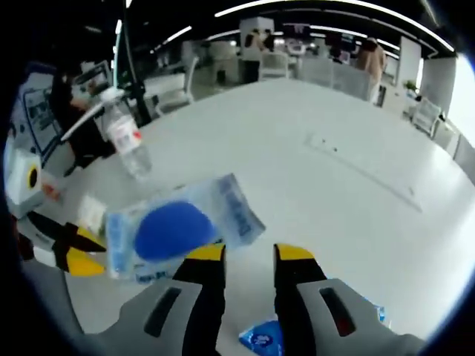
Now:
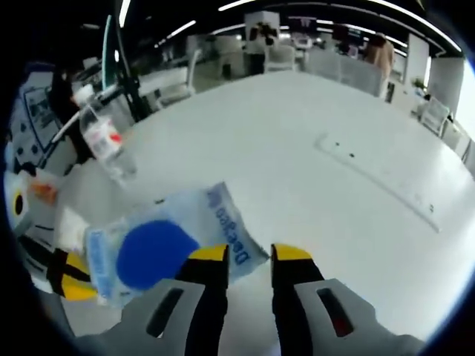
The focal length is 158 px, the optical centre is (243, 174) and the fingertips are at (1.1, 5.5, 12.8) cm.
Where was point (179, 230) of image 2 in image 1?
[195, 210]
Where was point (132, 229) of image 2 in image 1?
[151, 210]
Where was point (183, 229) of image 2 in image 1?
[199, 209]
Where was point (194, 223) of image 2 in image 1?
[208, 204]
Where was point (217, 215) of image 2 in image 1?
[226, 198]
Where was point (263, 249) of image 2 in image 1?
[262, 225]
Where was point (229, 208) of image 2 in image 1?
[237, 193]
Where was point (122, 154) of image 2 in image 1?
[141, 150]
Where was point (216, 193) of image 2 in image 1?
[226, 182]
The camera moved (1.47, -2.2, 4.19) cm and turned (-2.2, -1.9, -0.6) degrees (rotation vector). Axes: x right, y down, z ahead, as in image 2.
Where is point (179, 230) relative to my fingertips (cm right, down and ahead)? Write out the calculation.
Same point in image 1: (195, 210)
Lens distortion: too large to triangulate
Depth ~ 14.4 cm
Right of the camera ~ -6.6 cm
Down from the camera ~ 5.7 cm
Offset = (right, down, depth) - fingertips = (-6.6, 5.7, 14.4) - (1.1, 5.5, 12.8) = (-7.7, 0.2, 1.6) cm
Would the fingertips close on that exact spot? no
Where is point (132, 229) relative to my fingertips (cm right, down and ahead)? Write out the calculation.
Same point in image 1: (151, 210)
Lens distortion: too large to triangulate
Depth ~ 14.2 cm
Right of the camera ~ -13.0 cm
Down from the camera ~ 6.4 cm
Offset = (right, down, depth) - fingertips = (-13.0, 6.4, 14.2) - (1.1, 5.5, 12.8) = (-14.1, 0.9, 1.4) cm
Would the fingertips close on that exact spot? no
